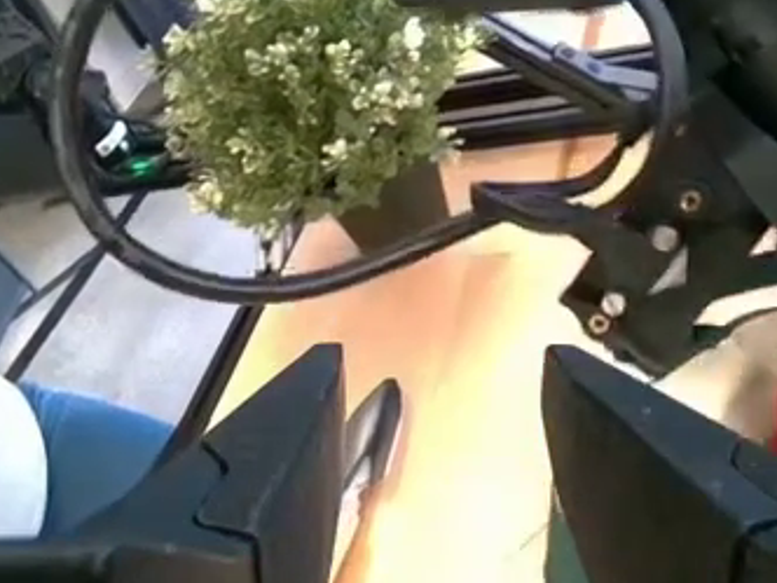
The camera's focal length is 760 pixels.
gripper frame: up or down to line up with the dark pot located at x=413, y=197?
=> down
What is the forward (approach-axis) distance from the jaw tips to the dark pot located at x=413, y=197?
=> approx. 33.9cm
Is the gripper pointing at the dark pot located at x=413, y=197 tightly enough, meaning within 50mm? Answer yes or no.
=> no
